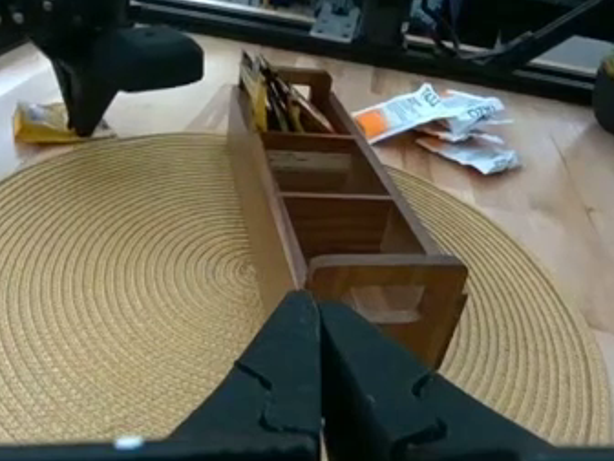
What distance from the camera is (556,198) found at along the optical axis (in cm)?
47.5

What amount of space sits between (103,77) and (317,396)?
349 millimetres

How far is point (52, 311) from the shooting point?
0.283 meters

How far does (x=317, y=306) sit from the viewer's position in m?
0.100

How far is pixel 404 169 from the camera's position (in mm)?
477

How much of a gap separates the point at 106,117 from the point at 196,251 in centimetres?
19.3

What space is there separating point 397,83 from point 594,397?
430 millimetres

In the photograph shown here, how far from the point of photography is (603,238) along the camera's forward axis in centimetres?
43.2

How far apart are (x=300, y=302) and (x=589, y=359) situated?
270 mm

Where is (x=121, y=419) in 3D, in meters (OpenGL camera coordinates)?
(-0.076, -0.077, -0.239)

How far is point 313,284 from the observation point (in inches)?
8.10

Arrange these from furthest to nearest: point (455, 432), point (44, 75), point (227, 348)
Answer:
point (44, 75), point (227, 348), point (455, 432)

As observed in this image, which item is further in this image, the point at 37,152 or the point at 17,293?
the point at 37,152

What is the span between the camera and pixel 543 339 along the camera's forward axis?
1.072 feet

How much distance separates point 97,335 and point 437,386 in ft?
0.769

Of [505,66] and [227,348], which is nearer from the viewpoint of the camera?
[227,348]

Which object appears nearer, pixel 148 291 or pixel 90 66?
pixel 148 291

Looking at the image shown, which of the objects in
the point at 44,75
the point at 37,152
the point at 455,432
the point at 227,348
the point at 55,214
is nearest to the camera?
the point at 455,432

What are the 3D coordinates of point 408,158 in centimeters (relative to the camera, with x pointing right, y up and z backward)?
(8.3, 6.0, -49.4)

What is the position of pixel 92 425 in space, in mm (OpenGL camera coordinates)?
(-87, -78, -234)

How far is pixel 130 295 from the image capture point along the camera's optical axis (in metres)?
0.301

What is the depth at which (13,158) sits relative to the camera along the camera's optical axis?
39.7cm

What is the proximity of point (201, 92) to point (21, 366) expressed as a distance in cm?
34.7
